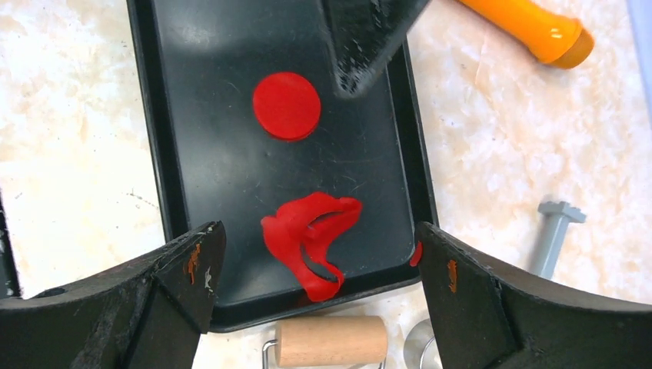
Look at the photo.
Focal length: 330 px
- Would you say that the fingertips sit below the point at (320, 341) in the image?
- no
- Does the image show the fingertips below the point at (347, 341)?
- no
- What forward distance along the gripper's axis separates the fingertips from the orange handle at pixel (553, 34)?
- ~0.260 metres
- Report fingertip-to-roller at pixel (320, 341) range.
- ~0.165 metres
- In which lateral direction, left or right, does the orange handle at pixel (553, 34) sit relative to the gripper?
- right
